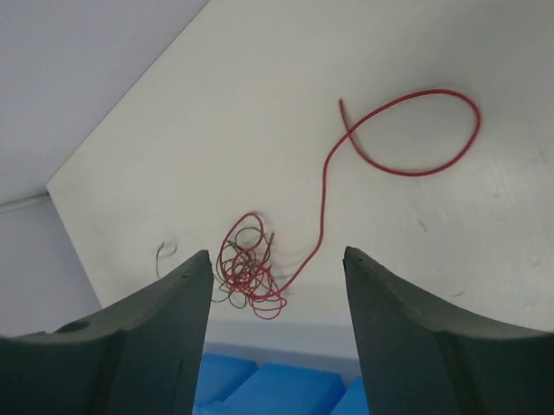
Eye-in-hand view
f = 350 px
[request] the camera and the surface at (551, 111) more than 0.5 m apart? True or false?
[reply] False
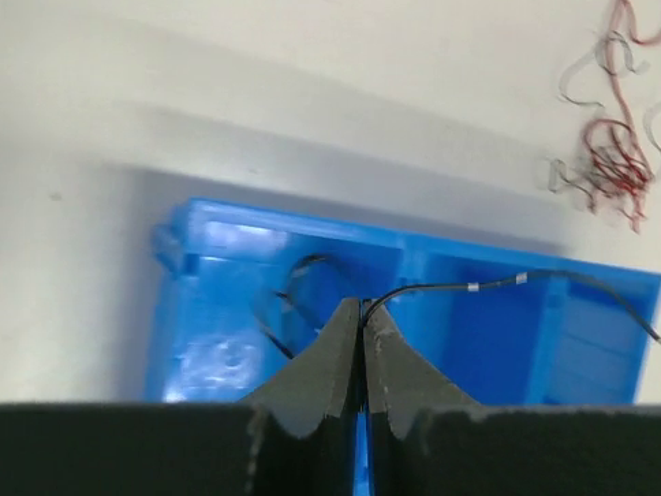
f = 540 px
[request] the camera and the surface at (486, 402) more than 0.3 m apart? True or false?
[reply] True
